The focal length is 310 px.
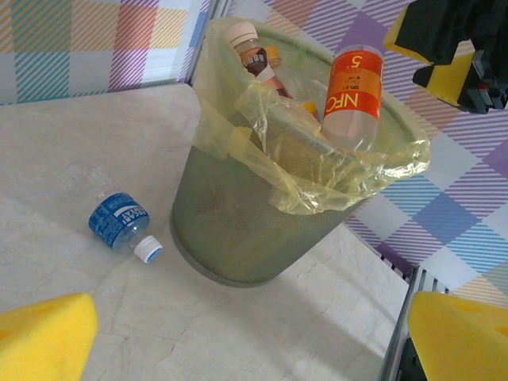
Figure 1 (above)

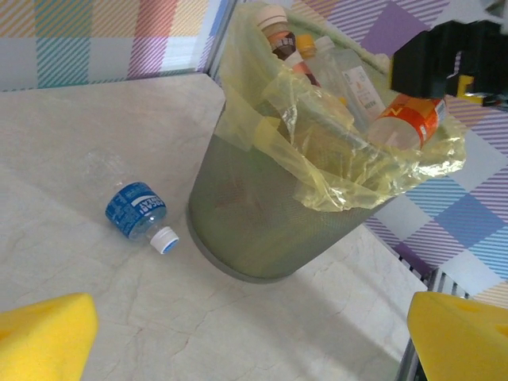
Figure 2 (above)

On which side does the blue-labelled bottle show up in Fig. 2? Left
